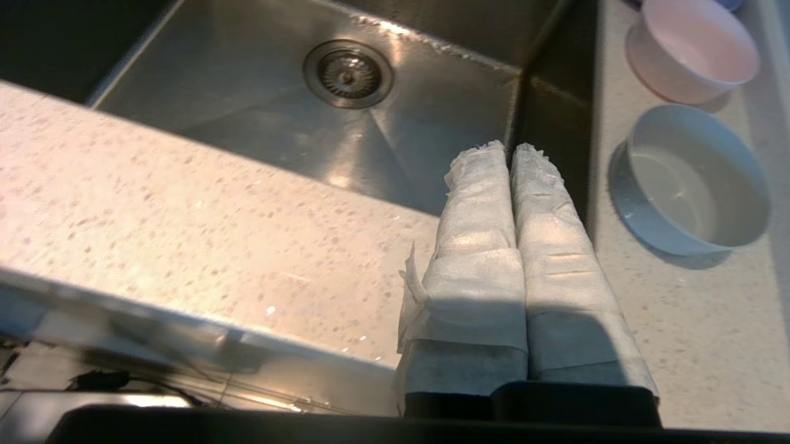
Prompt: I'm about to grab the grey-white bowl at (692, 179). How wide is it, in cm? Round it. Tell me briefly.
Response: Side to side, the width of the grey-white bowl at (692, 179) is about 12 centimeters.

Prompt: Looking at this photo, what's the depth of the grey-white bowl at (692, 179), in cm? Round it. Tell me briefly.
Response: The distance between the lens and the grey-white bowl at (692, 179) is 39 centimeters.

